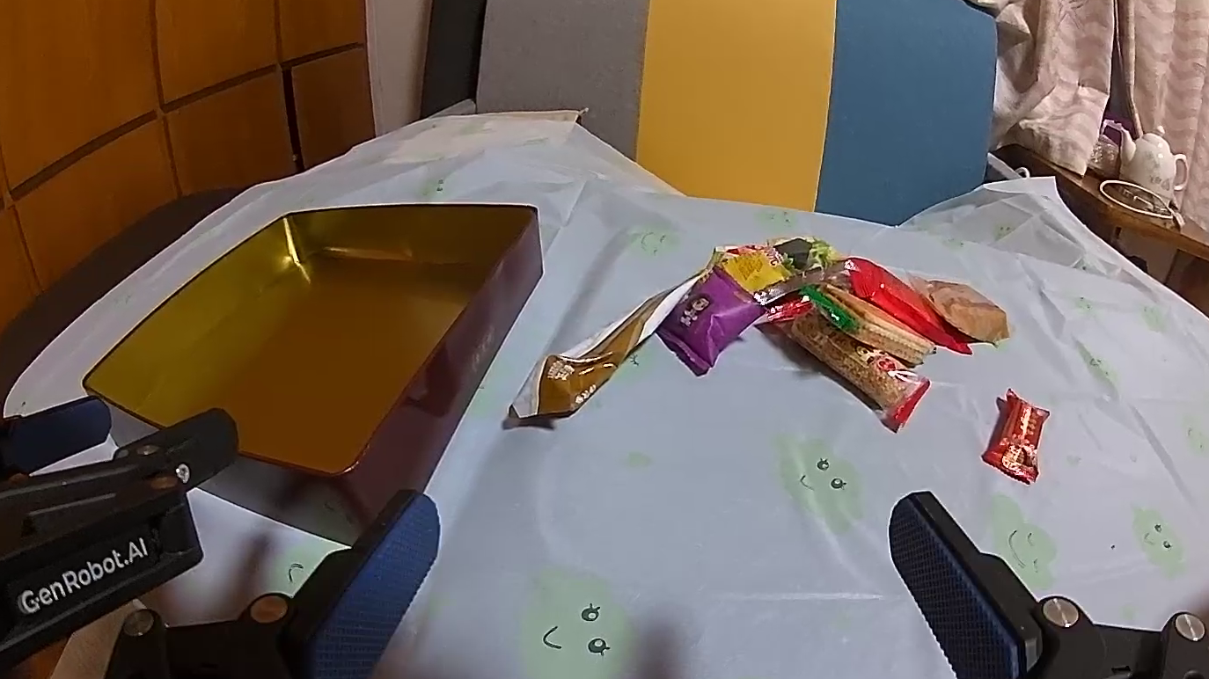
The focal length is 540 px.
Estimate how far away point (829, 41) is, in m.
0.942
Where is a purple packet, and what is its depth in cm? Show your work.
Pixel: (719, 309)
Edge pixels: (675, 354), (740, 286)
Size in pixels = sqrt((740 - 675)**2 + (354 - 286)**2) = 94 px
True size ~ 6.1 cm
Distance = focal length * true size / size in pixels = 540 * 6.1 / 94 = 35.0 cm
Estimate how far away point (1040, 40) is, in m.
0.899
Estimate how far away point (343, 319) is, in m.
0.362
